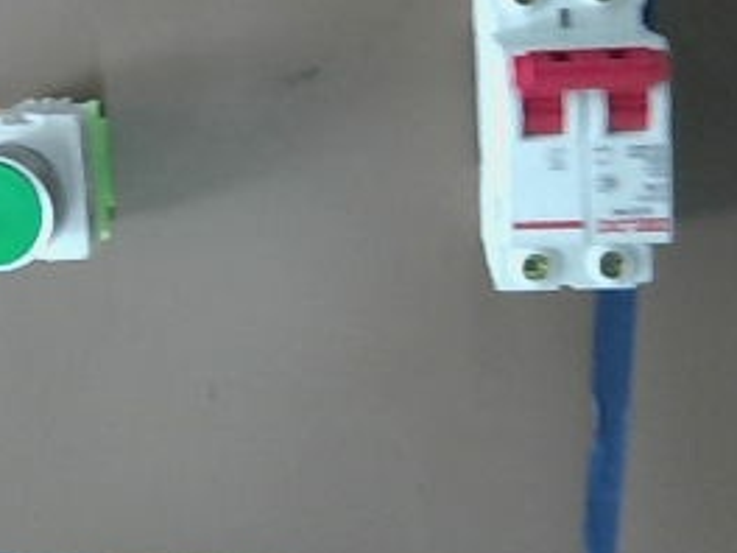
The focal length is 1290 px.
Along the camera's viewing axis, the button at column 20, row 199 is 285 mm out.
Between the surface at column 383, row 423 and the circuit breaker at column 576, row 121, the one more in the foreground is the circuit breaker at column 576, row 121.
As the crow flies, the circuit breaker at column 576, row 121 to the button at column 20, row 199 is 127 mm.
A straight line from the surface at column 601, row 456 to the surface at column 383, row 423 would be 60 mm long.
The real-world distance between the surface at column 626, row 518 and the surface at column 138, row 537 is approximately 137 mm.
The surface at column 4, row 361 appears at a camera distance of 362 mm.
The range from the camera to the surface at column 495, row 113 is 312 mm.
